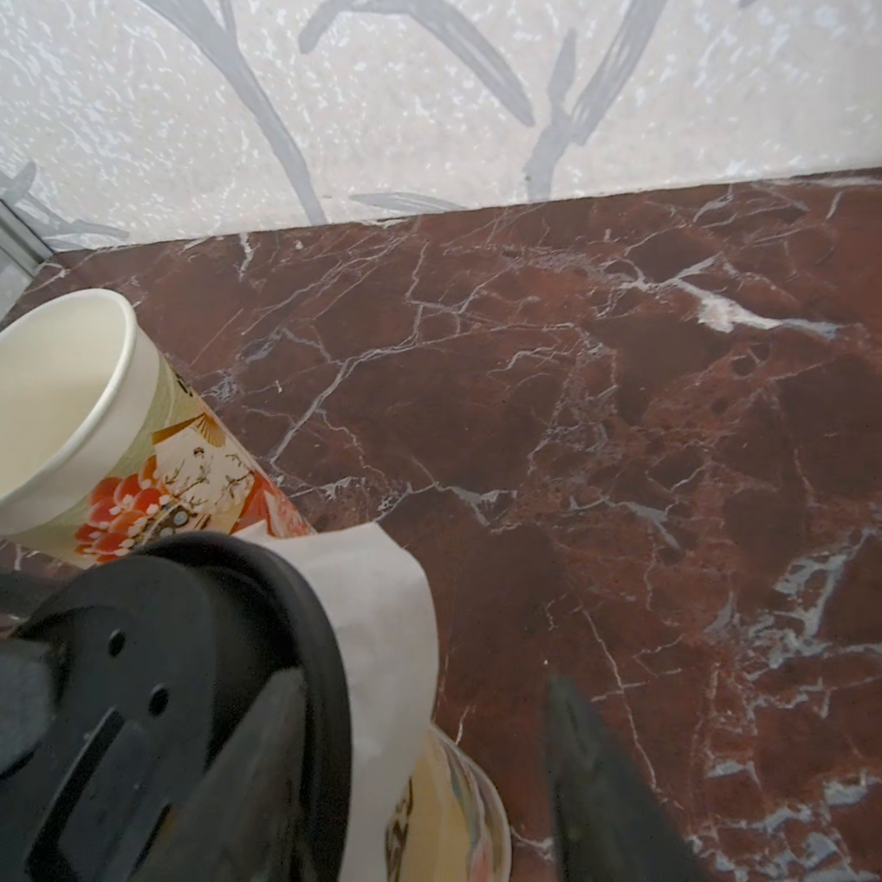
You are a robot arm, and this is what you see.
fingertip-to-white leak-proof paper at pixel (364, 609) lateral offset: Left by 0.011 m.
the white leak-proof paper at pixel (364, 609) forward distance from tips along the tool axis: 0.021 m.
